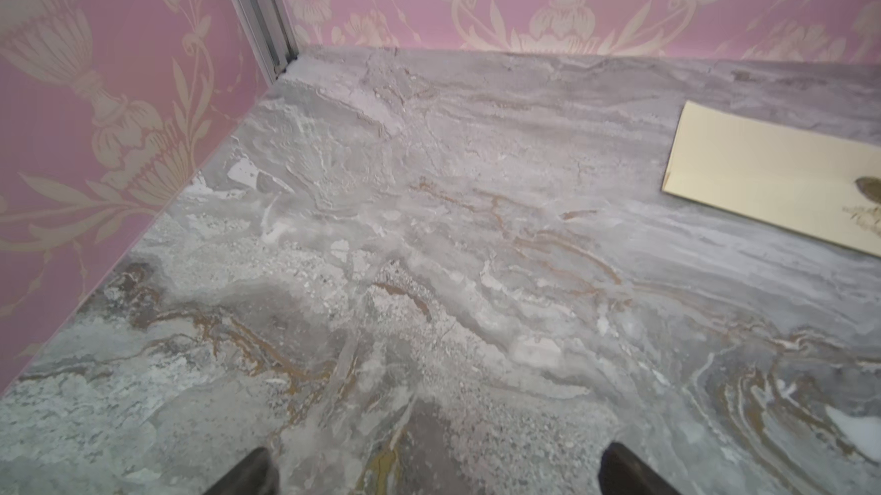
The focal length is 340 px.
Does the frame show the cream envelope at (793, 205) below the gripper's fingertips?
no
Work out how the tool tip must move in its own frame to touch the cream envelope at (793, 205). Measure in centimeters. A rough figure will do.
21 centimeters right, 3 centimeters up and 13 centimeters forward
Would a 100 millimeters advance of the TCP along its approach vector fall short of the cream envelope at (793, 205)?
yes
